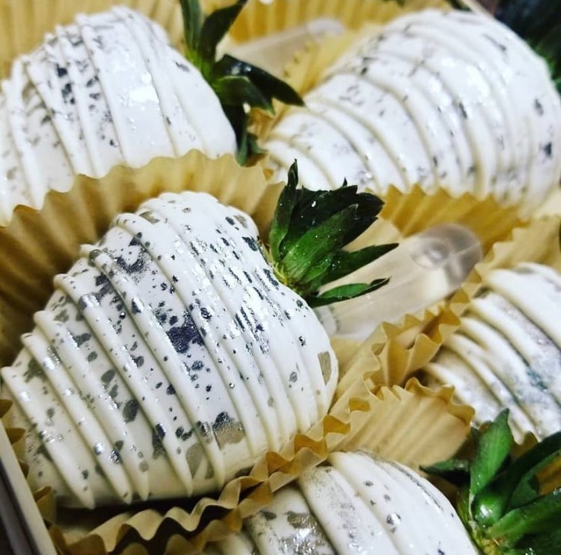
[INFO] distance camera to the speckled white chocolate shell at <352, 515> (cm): 15.6
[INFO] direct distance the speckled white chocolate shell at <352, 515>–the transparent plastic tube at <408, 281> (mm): 56
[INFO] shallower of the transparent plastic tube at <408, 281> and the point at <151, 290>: point at <151, 290>
